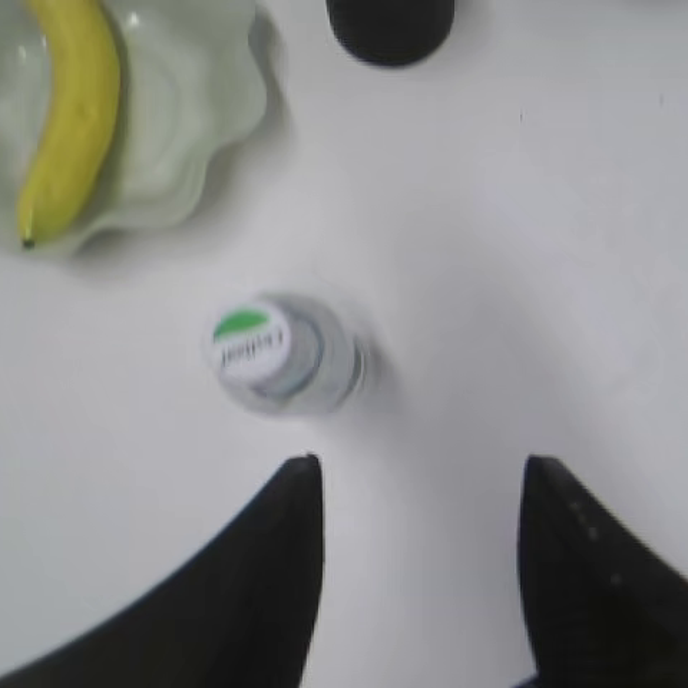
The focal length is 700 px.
1. side-to-side offset of the banana from fingertips
No need to be exact.
18 centimeters left
2. does the gripper need to shift left to line up with the bottle @ [383, 32]
True or false?
True
3. How far forward along the gripper's axis does the banana sit relative to the gripper's fingertips? No need to be exact.
29 centimeters
